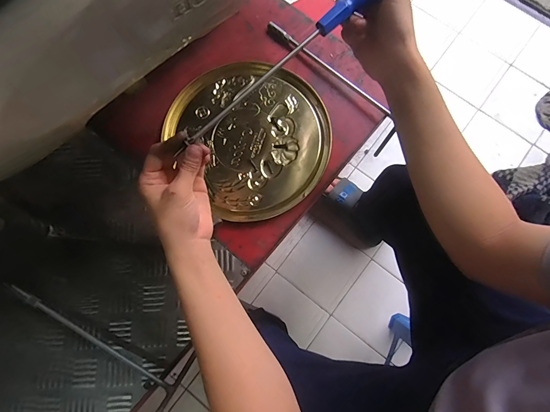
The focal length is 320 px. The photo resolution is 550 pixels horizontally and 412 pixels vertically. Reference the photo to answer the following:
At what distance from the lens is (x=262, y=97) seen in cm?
51.8

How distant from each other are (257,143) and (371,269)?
0.565 m

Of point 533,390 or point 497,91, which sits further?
point 497,91

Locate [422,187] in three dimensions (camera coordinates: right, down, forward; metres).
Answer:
(0.179, -0.022, 0.376)

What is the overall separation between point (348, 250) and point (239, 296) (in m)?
0.335

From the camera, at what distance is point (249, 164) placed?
49.6 cm

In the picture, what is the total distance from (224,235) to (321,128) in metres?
0.225

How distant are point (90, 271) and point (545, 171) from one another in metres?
1.122

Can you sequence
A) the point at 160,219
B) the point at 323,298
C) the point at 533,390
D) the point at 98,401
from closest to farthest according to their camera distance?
the point at 533,390, the point at 160,219, the point at 98,401, the point at 323,298

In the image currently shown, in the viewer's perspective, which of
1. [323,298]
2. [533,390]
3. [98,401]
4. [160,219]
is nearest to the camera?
[533,390]

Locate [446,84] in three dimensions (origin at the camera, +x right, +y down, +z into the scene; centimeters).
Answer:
(53.7, -37.9, 96.7)

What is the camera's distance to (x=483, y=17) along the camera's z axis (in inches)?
38.98

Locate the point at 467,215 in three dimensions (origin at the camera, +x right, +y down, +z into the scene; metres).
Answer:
(0.220, 0.011, 0.351)

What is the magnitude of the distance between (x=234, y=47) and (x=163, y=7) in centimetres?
32.0

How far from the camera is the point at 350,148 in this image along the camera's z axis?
0.495 meters

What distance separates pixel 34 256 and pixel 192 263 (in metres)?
0.285

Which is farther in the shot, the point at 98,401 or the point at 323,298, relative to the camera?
the point at 323,298

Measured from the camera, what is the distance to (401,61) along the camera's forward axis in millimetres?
337

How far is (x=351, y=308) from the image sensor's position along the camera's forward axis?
879 mm

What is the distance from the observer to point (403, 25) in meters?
0.324

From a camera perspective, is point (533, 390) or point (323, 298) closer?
point (533, 390)

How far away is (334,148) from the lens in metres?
0.497

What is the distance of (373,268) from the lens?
0.891 m
